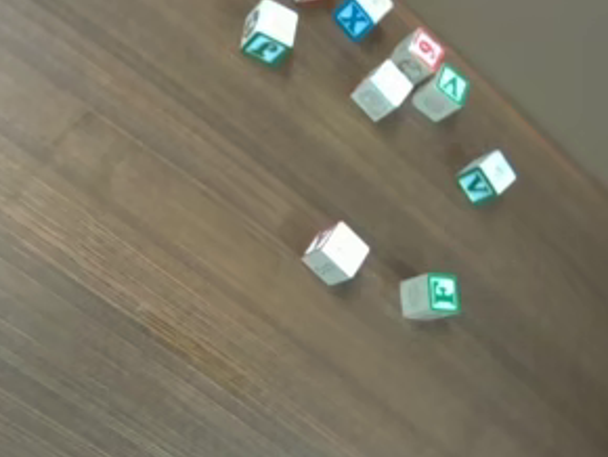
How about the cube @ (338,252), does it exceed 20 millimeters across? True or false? True
